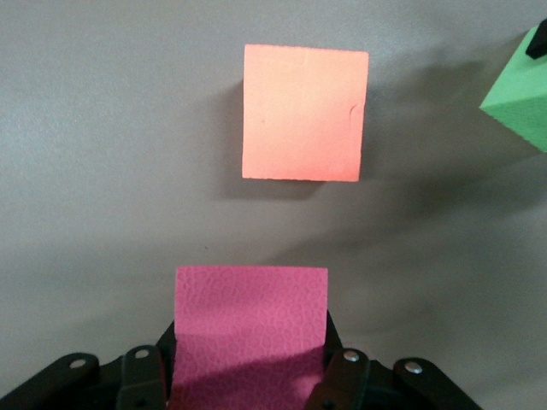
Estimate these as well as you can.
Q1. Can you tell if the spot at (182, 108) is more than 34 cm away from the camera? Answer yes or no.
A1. No.

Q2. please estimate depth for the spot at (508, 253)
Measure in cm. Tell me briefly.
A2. The spot at (508, 253) lies at roughly 23.8 cm from the camera.

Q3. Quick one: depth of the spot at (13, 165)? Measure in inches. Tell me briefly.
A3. The depth of the spot at (13, 165) is 8.2 in.

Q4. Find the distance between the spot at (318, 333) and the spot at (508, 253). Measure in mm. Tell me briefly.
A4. The straight-line distance between the spot at (318, 333) and the spot at (508, 253) is 194 mm.

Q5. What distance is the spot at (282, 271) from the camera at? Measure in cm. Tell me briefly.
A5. Relative to the camera, the spot at (282, 271) sits at a depth of 12.3 cm.

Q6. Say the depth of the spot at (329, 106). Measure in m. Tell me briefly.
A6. Relative to the camera, the spot at (329, 106) sits at a depth of 0.156 m.

